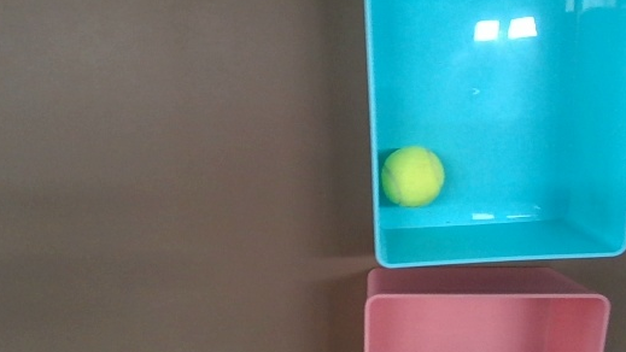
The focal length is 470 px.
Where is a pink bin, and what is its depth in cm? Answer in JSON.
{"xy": [515, 335], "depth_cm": 57.2}
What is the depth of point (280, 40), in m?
0.503
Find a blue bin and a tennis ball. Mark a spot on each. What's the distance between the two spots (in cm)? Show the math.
Blue bin: pixel (508, 22), depth: about 49.3 cm
Tennis ball: pixel (414, 172), depth: about 48.2 cm
Gap in the image plane: about 19.1 cm
Depth gap = 49.3 - 48.2 = 1.1 cm
Straight-line distance = sqrt(gap in the image plane^2 + depth gap^2) = sqrt(19.1^2 + 1.1^2) = 19.1 cm
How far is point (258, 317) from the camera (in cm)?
57.8
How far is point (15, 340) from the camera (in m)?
0.597
